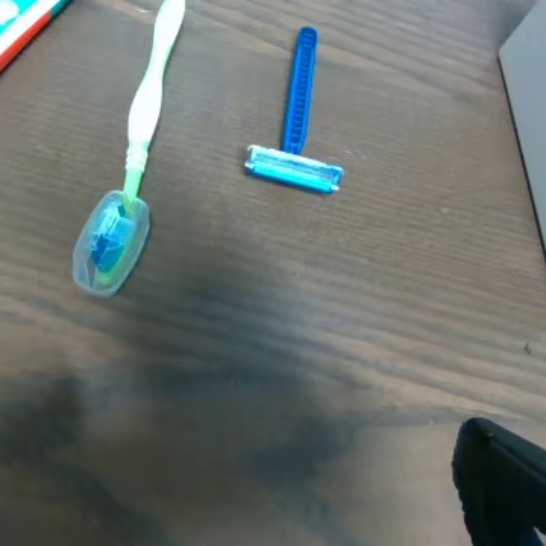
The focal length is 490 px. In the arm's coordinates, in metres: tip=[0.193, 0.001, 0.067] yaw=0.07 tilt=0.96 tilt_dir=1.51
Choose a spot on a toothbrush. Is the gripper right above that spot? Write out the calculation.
Toothbrush: at (144, 116)
Going straight down, the gripper lands at: (161, 485)
Offset right in the image ≈ -0.017 m
Offset up in the image ≈ 0.162 m
Image right, in the arm's axes = (cos(yaw), sin(yaw)) = (cos(0.07), sin(0.07)) = (0.998, 0.070)
Image up, in the arm's axes = (-sin(yaw), cos(yaw)) = (-0.070, 0.998)
Move = offset right * image right + offset up * image up = -0.017 * (0.998, 0.070) + 0.162 * (-0.070, 0.998) = (-0.028, 0.160) m
Goal = tip + move = (0.193, 0.001) + (-0.028, 0.160) = (0.165, 0.161) m
Length of the move = sqrt((-0.028)^2 + 0.160^2) = 0.162 m
Lined up (within 0.02 m)? 0.162 >= 0.02, so no
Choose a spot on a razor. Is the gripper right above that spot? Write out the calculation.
Razor: at (296, 129)
Going straight down, the gripper lands at: (161, 485)
Offset right in the image ≈ 0.058 m
Offset up in the image ≈ 0.163 m
Image right, in the arm's axes = (cos(yaw), sin(yaw)) = (cos(0.07), sin(0.07)) = (0.998, 0.070)
Image up, in the arm's axes = (-sin(yaw), cos(yaw)) = (-0.070, 0.998)
Move = offset right * image right + offset up * image up = 0.058 * (0.998, 0.070) + 0.163 * (-0.070, 0.998) = (0.046, 0.167) m
Goal = tip + move = (0.193, 0.001) + (0.046, 0.167) = (0.239, 0.168) m
Length of the move = sqrt(0.046^2 + 0.167^2) = 0.173 m
Lined up (within 0.02 m)? 0.173 >= 0.02, so no
